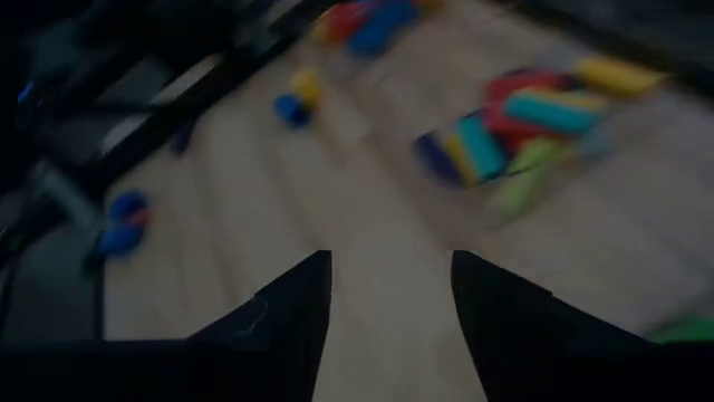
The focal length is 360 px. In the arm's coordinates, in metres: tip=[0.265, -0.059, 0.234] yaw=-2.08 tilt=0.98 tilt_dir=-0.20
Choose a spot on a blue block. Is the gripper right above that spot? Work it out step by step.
Blue block: at (484, 152)
Spot straight below the gripper: (498, 366)
Error right in the picture ≈ 0.027 m, after correcting for the viewing angle (in raw pixels, the point is left of the landing spot)
Error up in the picture ≈ 0.189 m
Picture right, in the arm's axes = (cos(yaw), sin(yaw)) = (cos(-2.08), sin(-2.08)) = (-0.487, -0.873)
Picture up, in the arm's axes = (-sin(yaw), cos(yaw)) = (0.873, -0.487)
Move = error right · picture right + error up · picture up = 0.027 · (-0.487, -0.873) + 0.189 · (0.873, -0.487) = (0.152, -0.116) m
Goal = tip + move = (0.265, -0.059) + (0.152, -0.116) = (0.417, -0.175) m
Length of the move = √(0.152² + (-0.116)²) = 0.191 m
Lined up (within 0.02 m)? 0.191 ≥ 0.02, so no
